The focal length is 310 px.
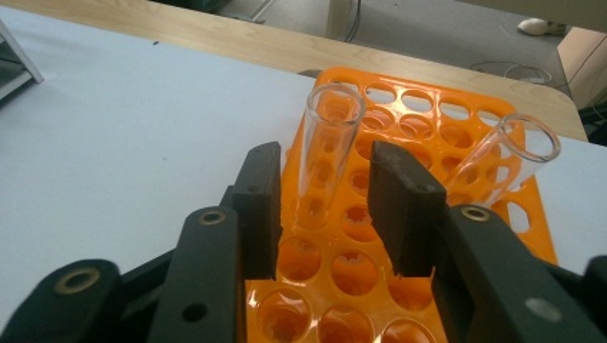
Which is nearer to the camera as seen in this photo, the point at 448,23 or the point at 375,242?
the point at 375,242

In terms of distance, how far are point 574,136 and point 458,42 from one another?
1663mm

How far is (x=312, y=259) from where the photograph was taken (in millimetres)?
125

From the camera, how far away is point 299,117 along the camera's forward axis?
24.1cm

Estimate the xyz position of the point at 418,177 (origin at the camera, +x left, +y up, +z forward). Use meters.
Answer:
(-0.029, -0.002, 0.078)

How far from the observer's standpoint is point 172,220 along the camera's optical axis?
0.183 meters

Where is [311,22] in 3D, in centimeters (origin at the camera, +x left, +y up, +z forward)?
(-4.5, 80.9, 168.0)

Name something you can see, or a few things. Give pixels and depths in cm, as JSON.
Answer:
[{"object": "perforated orange plastic rack", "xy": [381, 302], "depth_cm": 11.5}]

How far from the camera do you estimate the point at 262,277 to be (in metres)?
0.077

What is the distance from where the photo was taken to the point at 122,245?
172mm

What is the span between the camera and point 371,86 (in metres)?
0.194

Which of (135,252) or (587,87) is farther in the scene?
(587,87)

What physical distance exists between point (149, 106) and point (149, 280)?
0.206 m

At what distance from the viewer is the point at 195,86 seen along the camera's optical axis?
10.09 inches

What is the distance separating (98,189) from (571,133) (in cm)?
38.7

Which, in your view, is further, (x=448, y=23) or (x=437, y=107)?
(x=448, y=23)

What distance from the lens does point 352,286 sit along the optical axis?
0.120 m
